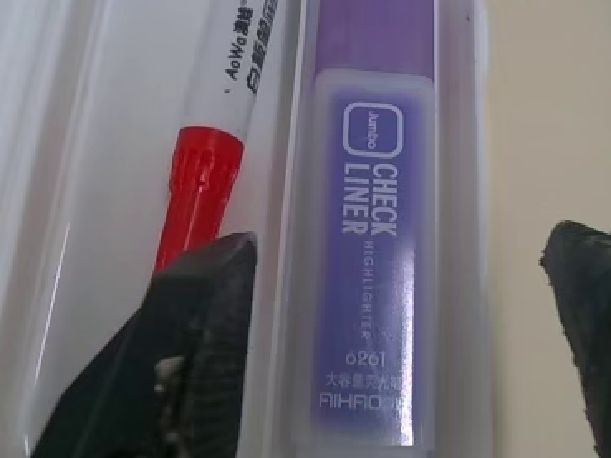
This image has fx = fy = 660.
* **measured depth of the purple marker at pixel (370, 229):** 125 mm
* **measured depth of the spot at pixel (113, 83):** 149 mm
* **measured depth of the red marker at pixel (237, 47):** 138 mm
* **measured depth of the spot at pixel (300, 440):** 121 mm
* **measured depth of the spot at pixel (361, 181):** 128 mm
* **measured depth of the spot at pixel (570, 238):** 94 mm
